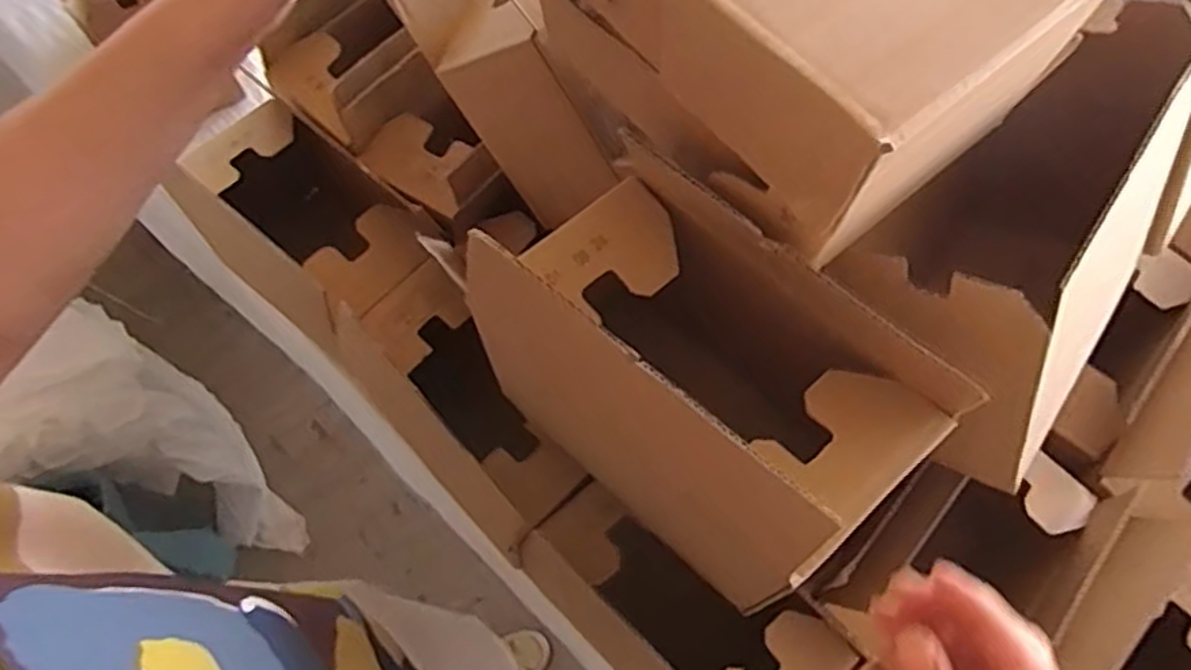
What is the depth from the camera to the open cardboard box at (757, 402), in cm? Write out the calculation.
Edges: (470, 233), (831, 556)
Physical size across the line of sight ≈ 29.5 cm
Apparent size = √((831 - 470)² + (556 - 233)²) = 484 px
Focal length ≈ 780 px
Depth = focal length · physical size / apparent size = 780 · 29.5 / 484 = 47.5 cm
